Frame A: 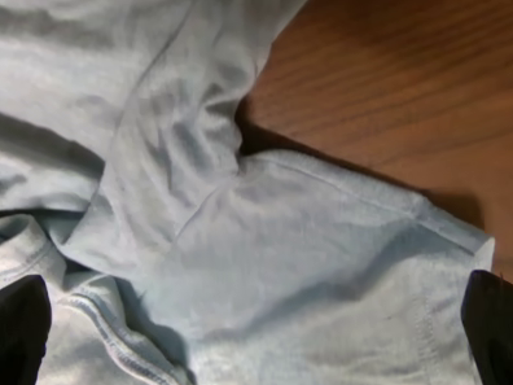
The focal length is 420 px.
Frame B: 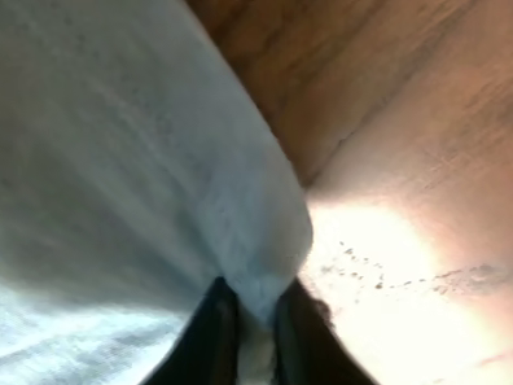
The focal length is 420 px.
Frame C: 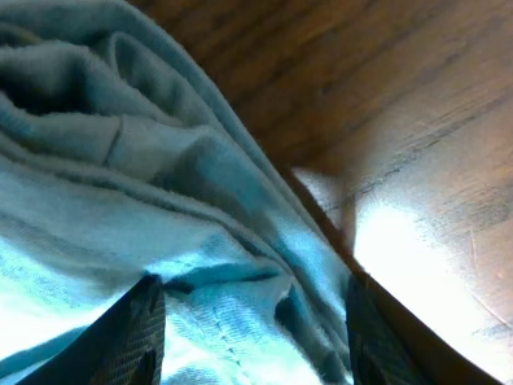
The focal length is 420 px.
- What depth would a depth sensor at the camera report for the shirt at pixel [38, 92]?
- ~2.7 in.
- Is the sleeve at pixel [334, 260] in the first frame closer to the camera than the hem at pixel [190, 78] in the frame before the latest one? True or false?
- False.
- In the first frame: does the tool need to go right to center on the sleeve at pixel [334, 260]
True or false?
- True.
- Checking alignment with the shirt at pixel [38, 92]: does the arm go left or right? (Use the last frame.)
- Left.
